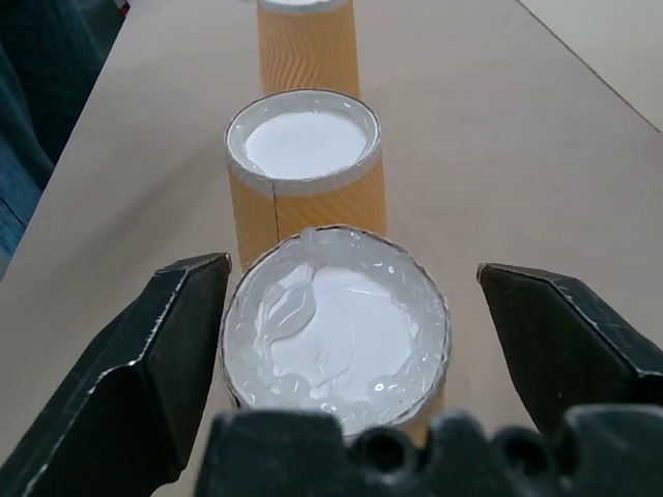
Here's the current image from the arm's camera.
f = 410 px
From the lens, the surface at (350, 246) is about 10.6 centimeters away.
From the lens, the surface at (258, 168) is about 13.2 centimeters away.
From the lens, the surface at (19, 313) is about 19.4 centimeters away.
